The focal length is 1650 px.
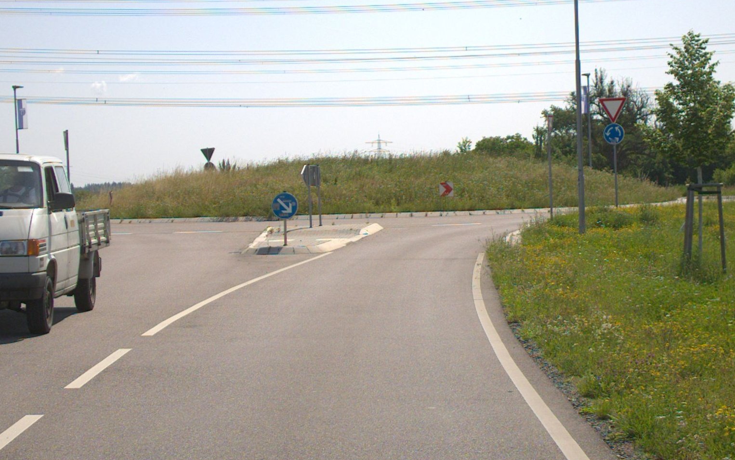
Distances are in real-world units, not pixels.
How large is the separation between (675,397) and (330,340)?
6.47 meters

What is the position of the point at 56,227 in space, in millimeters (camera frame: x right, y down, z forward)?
(-3313, -30, 17560)

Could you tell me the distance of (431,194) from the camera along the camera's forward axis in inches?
2320

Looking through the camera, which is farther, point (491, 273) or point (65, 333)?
point (491, 273)

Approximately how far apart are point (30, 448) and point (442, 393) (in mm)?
3550

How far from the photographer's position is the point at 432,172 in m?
61.9

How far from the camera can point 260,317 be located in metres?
19.0

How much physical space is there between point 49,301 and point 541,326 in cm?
527

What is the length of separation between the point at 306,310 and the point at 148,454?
10.7 meters

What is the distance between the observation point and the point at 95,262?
19.7 metres

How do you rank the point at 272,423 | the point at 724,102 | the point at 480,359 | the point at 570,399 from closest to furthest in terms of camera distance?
the point at 272,423 < the point at 570,399 < the point at 480,359 < the point at 724,102

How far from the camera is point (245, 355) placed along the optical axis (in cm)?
1490

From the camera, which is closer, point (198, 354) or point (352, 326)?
point (198, 354)

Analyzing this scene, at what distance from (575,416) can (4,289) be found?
326 inches

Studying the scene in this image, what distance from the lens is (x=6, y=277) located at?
17262 mm

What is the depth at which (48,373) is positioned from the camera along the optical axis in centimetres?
1359

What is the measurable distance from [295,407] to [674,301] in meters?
7.51

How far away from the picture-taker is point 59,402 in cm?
1174

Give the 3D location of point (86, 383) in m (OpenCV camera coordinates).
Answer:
(-2.20, 1.19, 12.93)

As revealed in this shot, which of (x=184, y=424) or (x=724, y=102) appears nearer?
(x=184, y=424)

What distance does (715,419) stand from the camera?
9543 millimetres

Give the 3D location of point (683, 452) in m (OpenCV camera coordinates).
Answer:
(1.73, 1.21, 9.06)

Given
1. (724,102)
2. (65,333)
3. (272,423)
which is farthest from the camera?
(724,102)
